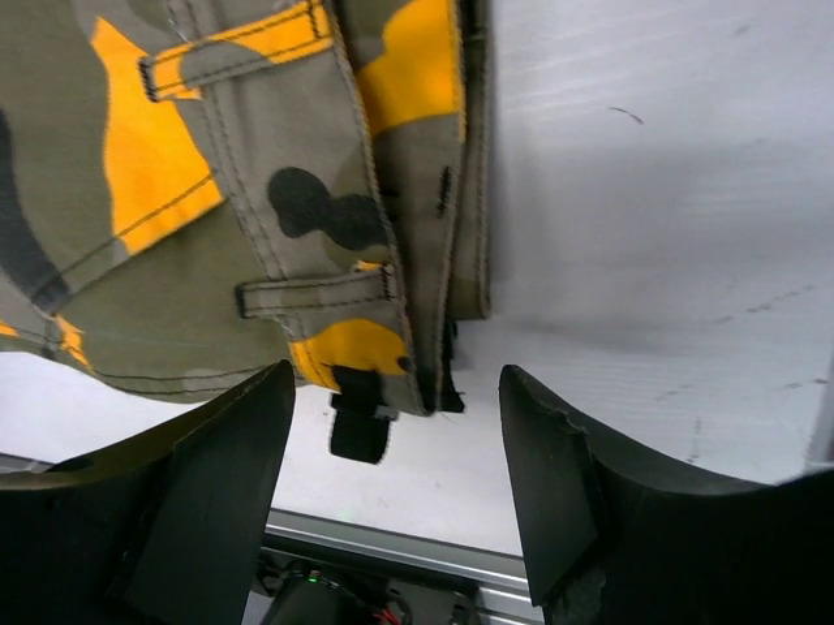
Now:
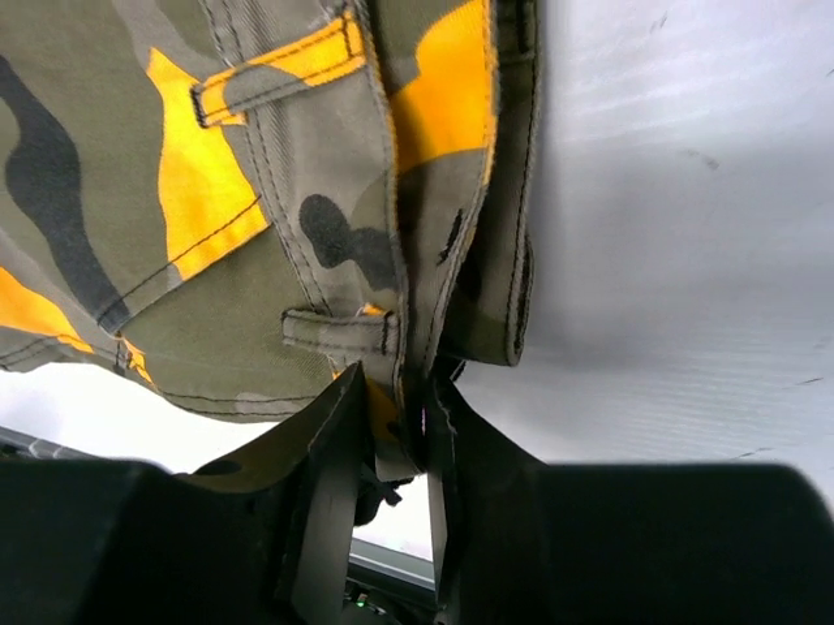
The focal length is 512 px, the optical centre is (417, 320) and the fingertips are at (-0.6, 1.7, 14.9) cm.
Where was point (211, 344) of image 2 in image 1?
[158, 321]
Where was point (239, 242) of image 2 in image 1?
[191, 217]
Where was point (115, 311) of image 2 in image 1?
[53, 288]
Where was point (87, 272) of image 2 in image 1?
[22, 247]
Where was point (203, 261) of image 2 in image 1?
[153, 235]
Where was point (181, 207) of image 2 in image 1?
[129, 181]
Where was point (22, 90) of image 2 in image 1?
out of view
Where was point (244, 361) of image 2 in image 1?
[195, 337]
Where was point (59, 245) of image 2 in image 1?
out of view
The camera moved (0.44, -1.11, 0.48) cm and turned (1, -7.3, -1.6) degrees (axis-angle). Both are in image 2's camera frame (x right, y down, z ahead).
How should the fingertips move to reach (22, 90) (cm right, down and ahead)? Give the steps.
In image 1: out of view, so can't triangulate
Depth ≈ 16.7 cm
Right of the camera ≈ -13.0 cm
Down from the camera ≈ -7.6 cm
Offset = (right, down, depth) - fingertips = (-13.0, -7.6, 16.7) - (-0.6, 1.7, 14.9) = (-12.4, -9.3, 1.8) cm
Would closing now pinch that exact spot? no
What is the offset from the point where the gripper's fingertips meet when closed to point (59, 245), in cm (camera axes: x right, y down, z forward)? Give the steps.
In image 1: out of view, so can't triangulate
Depth ≈ 18.9 cm
Right of the camera ≈ -13.4 cm
Down from the camera ≈ -2.8 cm
Offset = (right, down, depth) - fingertips = (-13.4, -2.8, 18.9) - (-0.6, 1.7, 14.9) = (-12.8, -4.5, 4.0) cm
Would closing now pinch that exact spot? no
